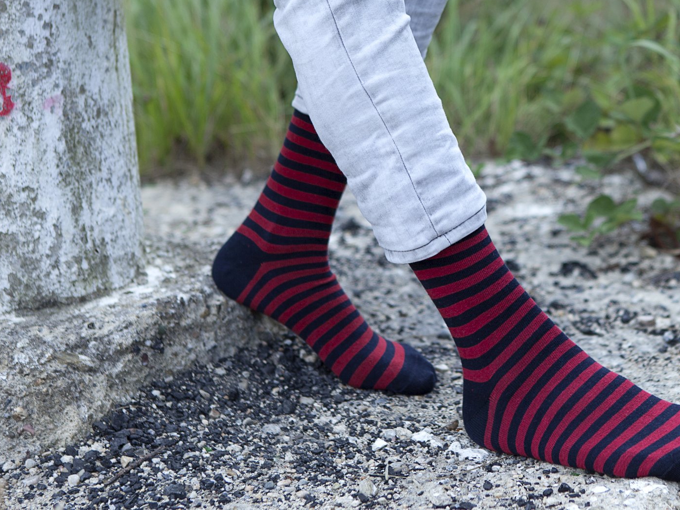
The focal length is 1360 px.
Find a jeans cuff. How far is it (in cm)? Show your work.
Location: (439, 241)
Edge pixels: (393, 263), (486, 218)
Apparent size = √((486 - 393)² + (263 - 218)²) = 103 px
True size ≈ 9.1 cm
Distance from the camera = focal length × true size / apparent size = 1360 × 9.1 / 103 = 120.2 cm
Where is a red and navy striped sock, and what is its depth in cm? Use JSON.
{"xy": [558, 384], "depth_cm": 129.0}
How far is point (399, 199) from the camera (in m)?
1.186
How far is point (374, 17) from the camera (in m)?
1.191
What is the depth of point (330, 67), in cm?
118.8
